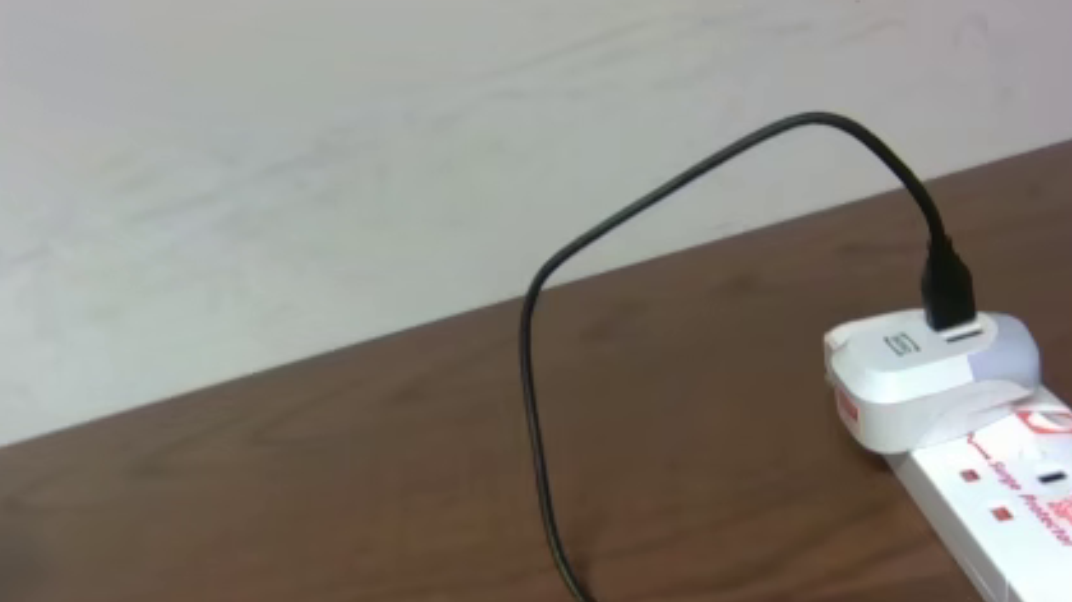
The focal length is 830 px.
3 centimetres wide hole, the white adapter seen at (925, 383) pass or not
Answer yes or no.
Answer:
No
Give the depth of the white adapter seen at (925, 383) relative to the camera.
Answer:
30.1 centimetres
